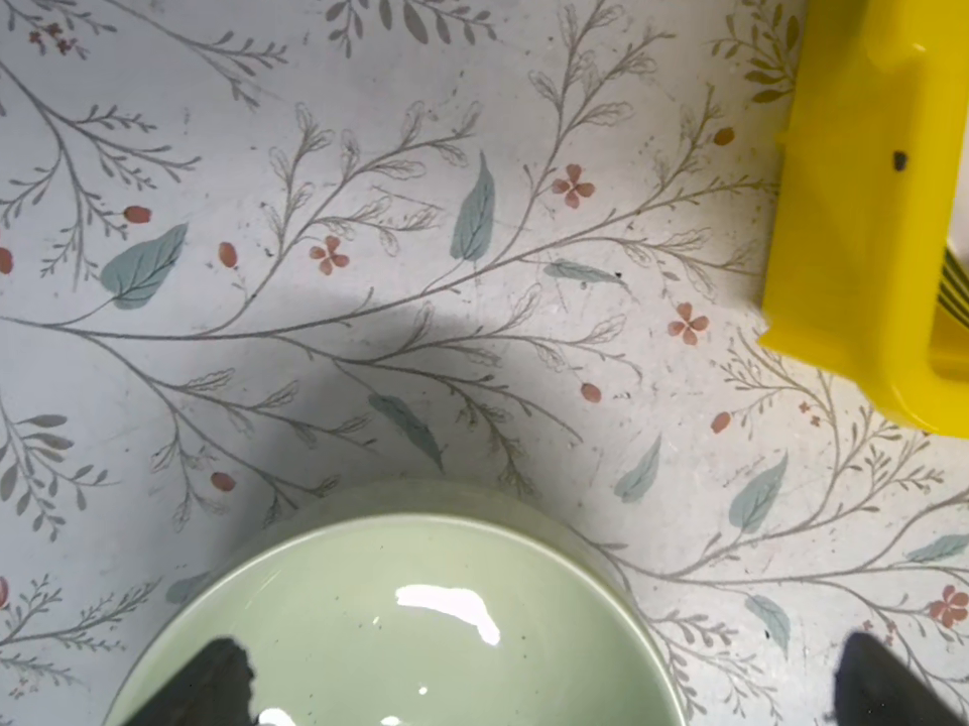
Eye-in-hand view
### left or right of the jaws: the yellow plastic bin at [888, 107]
right

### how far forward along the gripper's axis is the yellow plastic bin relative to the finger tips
roughly 97 mm

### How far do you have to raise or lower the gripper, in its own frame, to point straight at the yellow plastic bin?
52 mm up

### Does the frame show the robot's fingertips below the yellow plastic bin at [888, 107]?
yes

